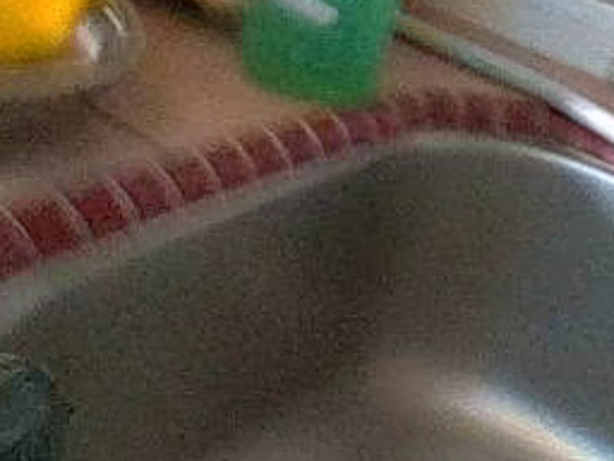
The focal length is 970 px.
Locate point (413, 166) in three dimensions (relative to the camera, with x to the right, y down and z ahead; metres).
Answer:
(0.046, -0.027, 0.421)

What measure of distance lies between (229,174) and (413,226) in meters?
0.120

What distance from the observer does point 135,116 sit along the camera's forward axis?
13.69 inches

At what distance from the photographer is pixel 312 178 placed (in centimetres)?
37.4

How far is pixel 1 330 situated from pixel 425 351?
0.824 ft

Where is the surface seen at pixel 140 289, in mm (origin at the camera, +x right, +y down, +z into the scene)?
(-54, 19, 311)

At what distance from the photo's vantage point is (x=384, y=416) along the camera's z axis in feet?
1.498

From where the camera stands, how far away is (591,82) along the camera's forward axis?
494 mm

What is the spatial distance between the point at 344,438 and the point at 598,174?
6.45 inches

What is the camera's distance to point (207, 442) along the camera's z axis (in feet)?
1.248

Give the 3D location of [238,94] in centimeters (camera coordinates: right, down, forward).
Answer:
(-2.7, -5.2, 38.7)

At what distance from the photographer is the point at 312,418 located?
0.434 m

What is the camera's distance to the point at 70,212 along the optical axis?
0.290 meters

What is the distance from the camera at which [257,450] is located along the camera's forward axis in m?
0.406

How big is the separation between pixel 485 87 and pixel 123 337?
0.230 metres

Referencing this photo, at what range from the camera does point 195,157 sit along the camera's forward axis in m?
0.337
